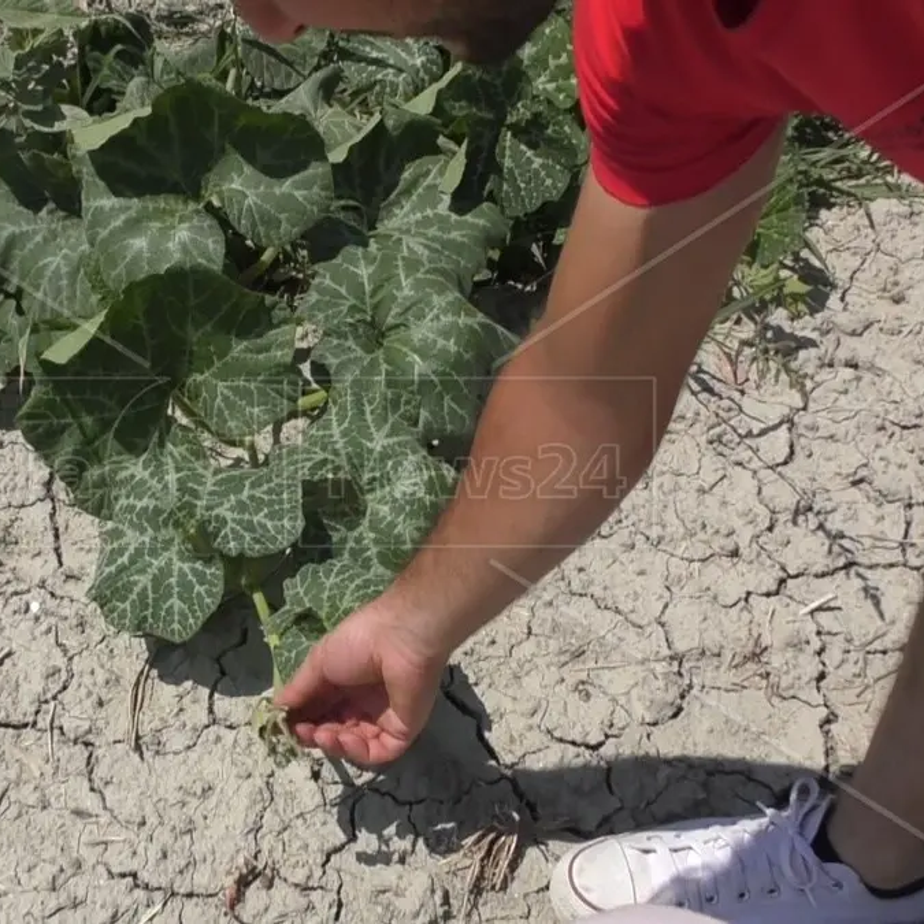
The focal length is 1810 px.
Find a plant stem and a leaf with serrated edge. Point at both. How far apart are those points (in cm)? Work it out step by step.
Plant stem: pixel (266, 626), depth: about 136.0 cm
Leaf with serrated edge: pixel (223, 162), depth: about 142.6 cm
Difference in the image plane: about 36.1 cm
Depth difference = 142.6 - 136.0 = 6.6 cm
Distance = sqrt(difference in the image plane^2 + depth difference^2) = sqrt(36.1^2 + 6.6^2) = 36.7 cm
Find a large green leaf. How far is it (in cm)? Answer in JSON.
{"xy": [155, 377], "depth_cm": 139.2}
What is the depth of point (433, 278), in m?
1.421
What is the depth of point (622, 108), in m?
0.981
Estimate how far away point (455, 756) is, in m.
1.374
